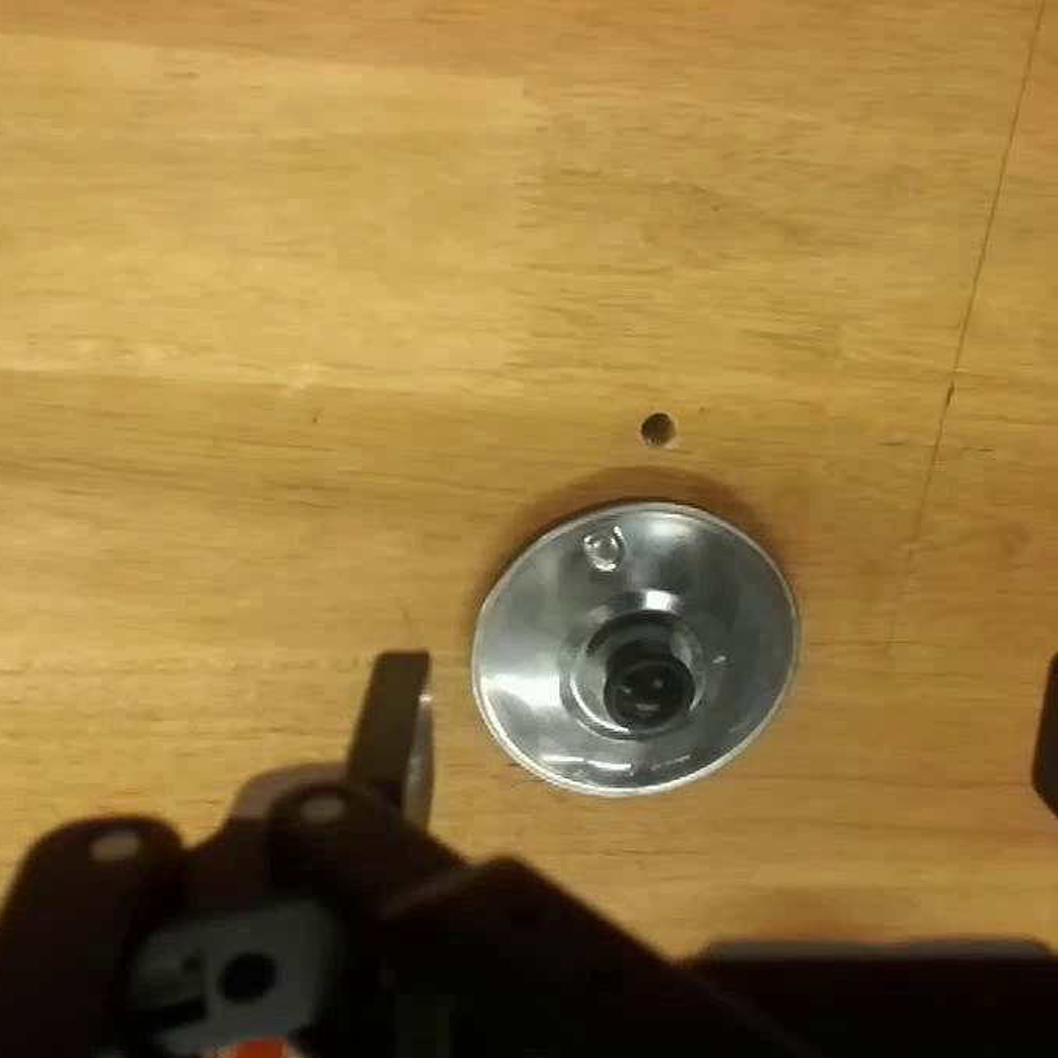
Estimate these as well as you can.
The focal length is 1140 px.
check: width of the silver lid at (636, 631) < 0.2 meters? yes
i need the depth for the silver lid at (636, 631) 31.5 centimeters.
